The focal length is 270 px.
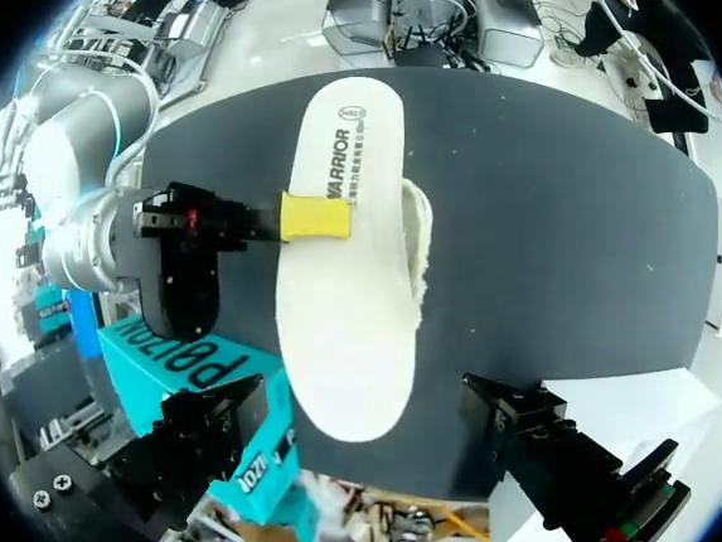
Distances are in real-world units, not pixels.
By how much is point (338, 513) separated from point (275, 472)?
1.413 metres

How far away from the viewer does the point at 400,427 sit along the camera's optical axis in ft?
1.117

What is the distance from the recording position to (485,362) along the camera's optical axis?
0.290 meters

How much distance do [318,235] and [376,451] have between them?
0.385 metres

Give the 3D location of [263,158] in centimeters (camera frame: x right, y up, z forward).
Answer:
(-13.3, 15.7, 32.6)

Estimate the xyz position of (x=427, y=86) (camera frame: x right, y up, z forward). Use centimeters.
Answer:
(7.7, 22.1, 25.4)

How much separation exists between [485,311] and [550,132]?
0.766 feet

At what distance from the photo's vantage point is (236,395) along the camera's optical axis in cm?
8.2

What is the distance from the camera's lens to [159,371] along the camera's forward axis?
0.274 m

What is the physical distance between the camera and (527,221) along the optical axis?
0.251m

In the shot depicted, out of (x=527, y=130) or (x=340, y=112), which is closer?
(x=340, y=112)

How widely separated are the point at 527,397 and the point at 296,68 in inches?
57.22

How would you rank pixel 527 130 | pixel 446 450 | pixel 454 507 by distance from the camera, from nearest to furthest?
1. pixel 527 130
2. pixel 446 450
3. pixel 454 507

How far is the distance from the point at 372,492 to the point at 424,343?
1.608m

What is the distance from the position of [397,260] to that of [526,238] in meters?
0.198

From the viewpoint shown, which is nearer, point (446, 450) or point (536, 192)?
point (536, 192)

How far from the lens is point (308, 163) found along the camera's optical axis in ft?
0.502

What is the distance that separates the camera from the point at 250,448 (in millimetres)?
270

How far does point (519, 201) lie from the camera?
0.250 meters

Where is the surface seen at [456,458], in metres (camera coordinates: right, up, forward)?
(0.151, -0.293, 0.324)

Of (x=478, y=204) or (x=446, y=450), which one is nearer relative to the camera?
(x=478, y=204)

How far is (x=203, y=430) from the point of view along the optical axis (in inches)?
2.36

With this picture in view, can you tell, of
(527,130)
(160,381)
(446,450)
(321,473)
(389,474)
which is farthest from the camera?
(321,473)
